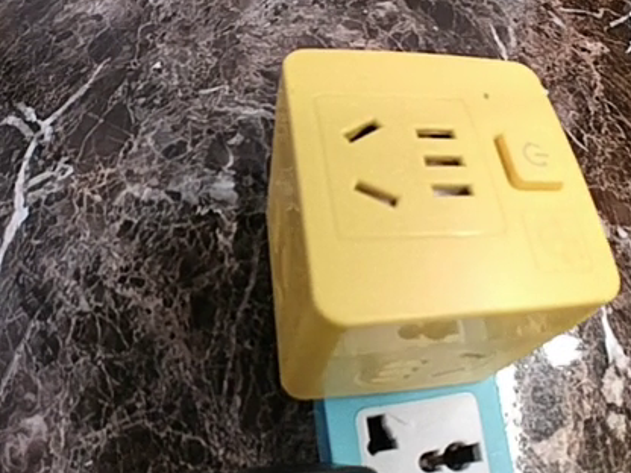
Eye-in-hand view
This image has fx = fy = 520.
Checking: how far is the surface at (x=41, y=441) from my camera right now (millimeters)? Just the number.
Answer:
146
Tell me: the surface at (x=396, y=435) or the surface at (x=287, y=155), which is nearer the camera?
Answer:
surface at (x=287, y=155)
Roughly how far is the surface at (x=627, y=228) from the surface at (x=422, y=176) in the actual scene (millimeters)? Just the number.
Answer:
157
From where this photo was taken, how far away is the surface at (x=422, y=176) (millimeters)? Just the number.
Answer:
91
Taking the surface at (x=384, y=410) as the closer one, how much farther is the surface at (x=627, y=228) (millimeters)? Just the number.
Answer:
69
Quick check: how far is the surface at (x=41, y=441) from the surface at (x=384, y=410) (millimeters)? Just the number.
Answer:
112
